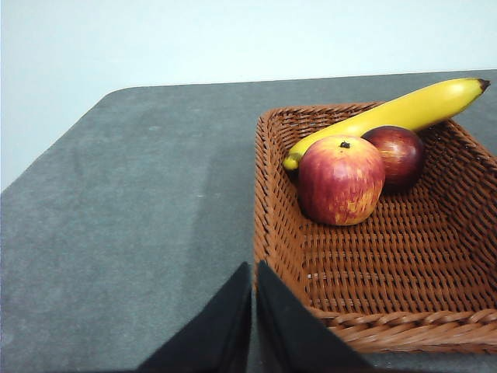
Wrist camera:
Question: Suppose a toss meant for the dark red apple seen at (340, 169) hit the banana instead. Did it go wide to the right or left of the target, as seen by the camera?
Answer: right

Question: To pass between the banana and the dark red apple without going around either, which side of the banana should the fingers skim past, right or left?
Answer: left

